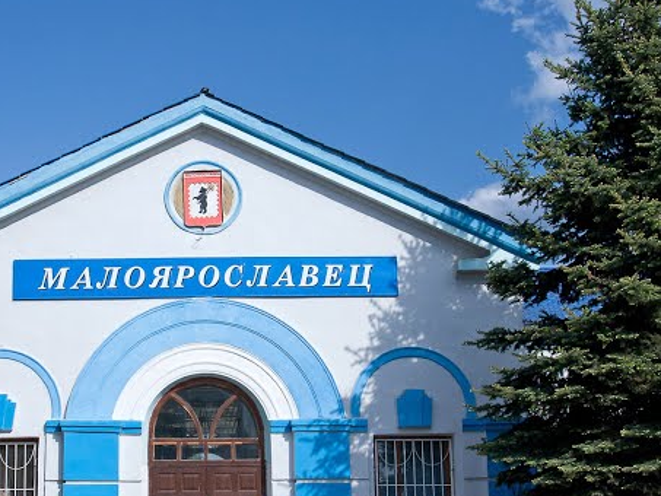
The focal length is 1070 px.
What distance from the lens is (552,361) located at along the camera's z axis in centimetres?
1226

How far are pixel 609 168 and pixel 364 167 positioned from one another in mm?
3949

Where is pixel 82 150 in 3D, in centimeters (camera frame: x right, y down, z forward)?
(-351, -137, 1498)

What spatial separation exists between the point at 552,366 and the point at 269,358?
13.8 ft

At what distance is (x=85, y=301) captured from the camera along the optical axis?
48.5 ft

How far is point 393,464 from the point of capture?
14.8m

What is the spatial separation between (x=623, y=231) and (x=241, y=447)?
5.98 m

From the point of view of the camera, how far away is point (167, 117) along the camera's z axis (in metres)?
15.1

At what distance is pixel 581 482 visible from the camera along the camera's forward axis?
11.9 metres

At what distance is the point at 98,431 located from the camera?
14318 millimetres

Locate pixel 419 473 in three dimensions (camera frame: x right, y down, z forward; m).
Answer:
(1.21, 3.09, 14.87)

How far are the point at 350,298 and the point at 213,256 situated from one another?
2013 mm

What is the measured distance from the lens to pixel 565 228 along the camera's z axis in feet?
43.5

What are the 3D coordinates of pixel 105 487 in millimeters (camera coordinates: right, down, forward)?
(-3008, 3213, 14167)

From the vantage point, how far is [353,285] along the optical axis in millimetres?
15137

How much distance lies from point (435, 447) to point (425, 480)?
1.57ft

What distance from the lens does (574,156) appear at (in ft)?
41.2

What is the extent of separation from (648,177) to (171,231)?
6.39 m
